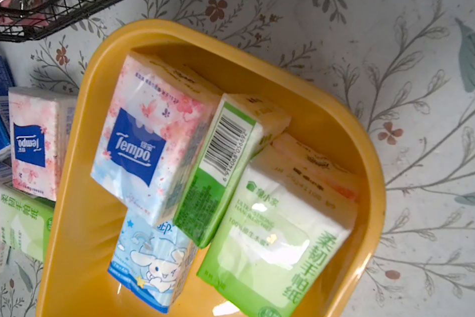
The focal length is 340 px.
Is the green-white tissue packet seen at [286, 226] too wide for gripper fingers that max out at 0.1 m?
nope
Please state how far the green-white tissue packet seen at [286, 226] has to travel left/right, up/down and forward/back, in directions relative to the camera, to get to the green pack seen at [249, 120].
left: 0.017 m / up: 0.046 m / forward: 0.009 m
